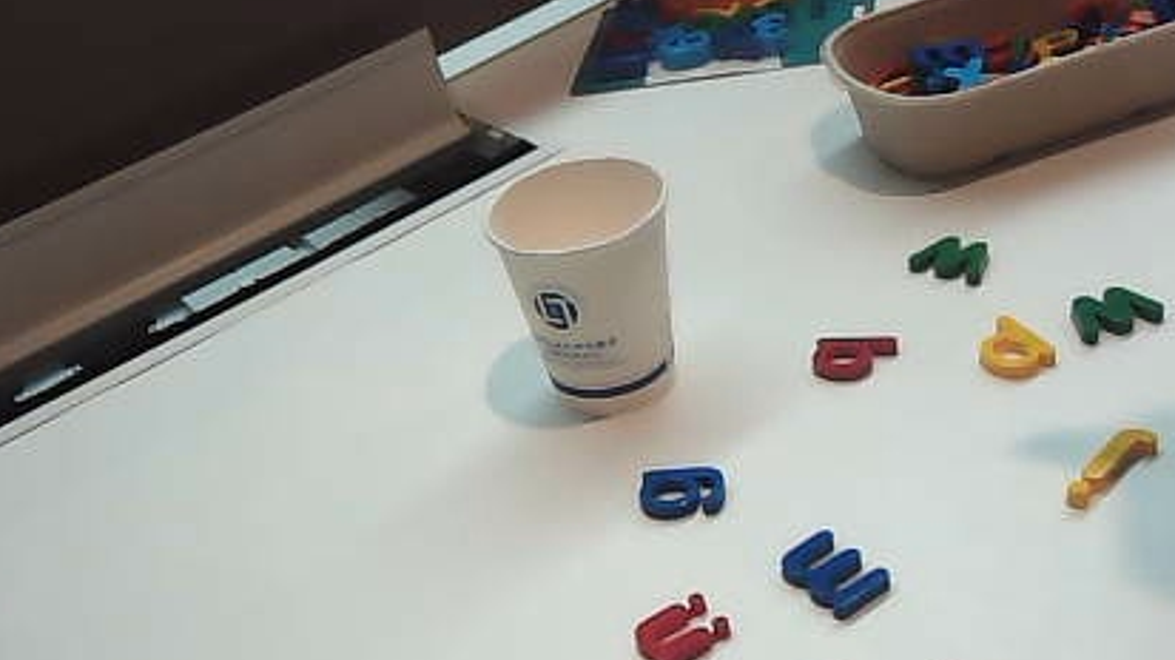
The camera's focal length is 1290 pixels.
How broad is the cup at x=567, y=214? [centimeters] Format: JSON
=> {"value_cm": 5.9}
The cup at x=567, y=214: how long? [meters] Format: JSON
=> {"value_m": 0.103}
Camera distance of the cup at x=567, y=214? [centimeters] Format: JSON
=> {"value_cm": 53.2}
